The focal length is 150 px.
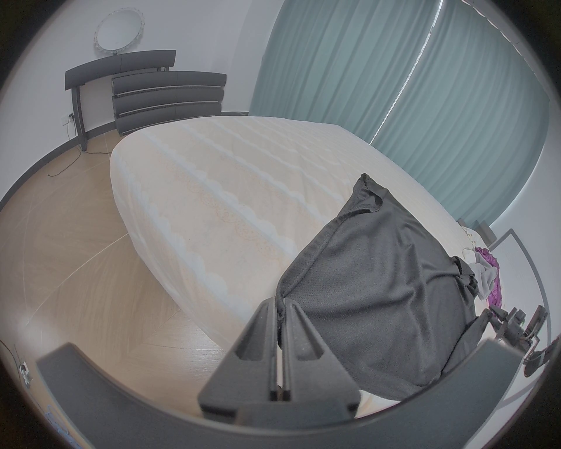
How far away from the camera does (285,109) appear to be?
1587 millimetres

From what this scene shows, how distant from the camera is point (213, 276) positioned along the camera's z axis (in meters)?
0.123

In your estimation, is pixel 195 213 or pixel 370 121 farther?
pixel 370 121

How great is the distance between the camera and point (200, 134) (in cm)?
25.5

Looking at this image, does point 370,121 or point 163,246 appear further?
point 370,121

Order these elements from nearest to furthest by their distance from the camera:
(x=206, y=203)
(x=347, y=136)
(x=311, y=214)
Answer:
(x=206, y=203) < (x=311, y=214) < (x=347, y=136)

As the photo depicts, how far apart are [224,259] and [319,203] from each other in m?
0.159

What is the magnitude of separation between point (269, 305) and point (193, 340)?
0.501 metres

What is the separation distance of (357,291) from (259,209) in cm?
14.0

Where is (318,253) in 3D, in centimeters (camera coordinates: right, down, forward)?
(3.9, 3.0, 15.1)

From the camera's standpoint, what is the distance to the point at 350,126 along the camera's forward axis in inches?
51.54

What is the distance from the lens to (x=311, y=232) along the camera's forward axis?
18.2 cm

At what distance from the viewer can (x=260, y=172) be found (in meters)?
0.229

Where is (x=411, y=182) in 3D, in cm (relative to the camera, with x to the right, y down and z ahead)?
(85.3, -27.3, 76.7)

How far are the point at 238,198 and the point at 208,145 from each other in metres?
0.145

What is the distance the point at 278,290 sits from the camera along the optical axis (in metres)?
0.111

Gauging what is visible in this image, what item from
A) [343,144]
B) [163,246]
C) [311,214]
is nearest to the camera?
[163,246]

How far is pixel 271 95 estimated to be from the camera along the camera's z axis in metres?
1.567

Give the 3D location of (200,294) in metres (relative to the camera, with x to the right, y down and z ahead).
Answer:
(-0.073, 0.065, 0.122)

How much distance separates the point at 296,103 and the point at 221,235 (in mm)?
1970

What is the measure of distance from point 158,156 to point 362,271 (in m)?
0.327

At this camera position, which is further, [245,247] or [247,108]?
[247,108]

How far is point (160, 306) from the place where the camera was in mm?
379
